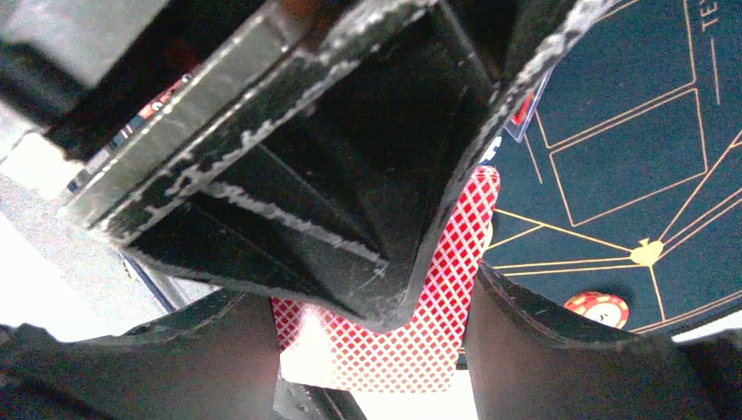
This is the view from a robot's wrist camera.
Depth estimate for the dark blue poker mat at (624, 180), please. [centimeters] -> 24.7
